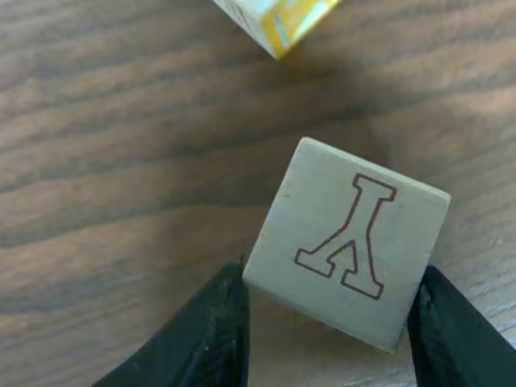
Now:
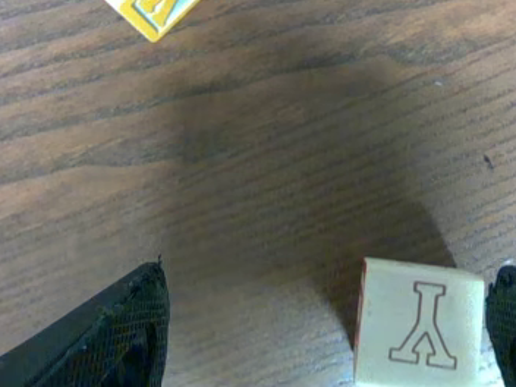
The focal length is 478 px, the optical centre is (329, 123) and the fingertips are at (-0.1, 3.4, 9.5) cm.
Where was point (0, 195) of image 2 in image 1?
[100, 237]
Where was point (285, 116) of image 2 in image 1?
[437, 150]
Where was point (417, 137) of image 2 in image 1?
out of view
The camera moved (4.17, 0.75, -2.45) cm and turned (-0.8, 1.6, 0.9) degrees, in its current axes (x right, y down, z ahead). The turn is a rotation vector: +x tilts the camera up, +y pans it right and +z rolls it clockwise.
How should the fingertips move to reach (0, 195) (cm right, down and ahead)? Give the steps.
Match in image 1: (100, 237)
Lens distortion: small
With the camera's turn undone = (100, 237) rotated by (0.8, -1.6, -0.9) degrees = (86, 235)
Parallax in x = 86 - 0 = 86 px
Pixels from centre = 86 - 329 = -243 px
Depth = (focal length * move right - pixels from centre * move ahead) / parallax = (478 * 4.17 - (-243) * (-2.45)) / 86 = (1993.26 - 595.35) / 86 = 1397.91 / 86 = 16.3 cm
Right of the camera ≈ -11.4 cm
Down from the camera ≈ 2.5 cm
Offset = (right, down, depth) - fingertips = (-11.4, 2.5, 16.3) - (-0.1, 3.4, 9.5) = (-11.3, -0.9, 6.8) cm
If I closed now, would that point be between the fingertips? no
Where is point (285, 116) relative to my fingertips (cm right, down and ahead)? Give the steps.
Match in image 1: (437, 150)
Lens distortion: small
With the camera's turn undone = (437, 150) rotated by (0.8, -1.6, -0.9) degrees = (423, 142)
Parallax in x = 423 - 285 = 138 px
Pixels from centre = 423 - 329 = 94 px
Depth = (focal length * move right - pixels from centre * move ahead) / parallax = (478 * 4.17 - 94 * (-2.45)) / 138 = (1993.26 - (-230.3)) / 138 = 2223.56 / 138 = 16.1 cm
Right of the camera = (x - centre x) * depth / focal length = (285 - 329) * 16.1 / 478 = -1.5 cm
Down from the camera = (y - centre y) * depth / focal length = (116 - 123) * 16.1 / 478 = -0.2 cm
Offset = (right, down, depth) - fingertips = (-1.5, -0.2, 16.1) - (-0.1, 3.4, 9.5) = (-1.4, -3.6, 6.6) cm
If I closed now, would that point be between the fingertips? no
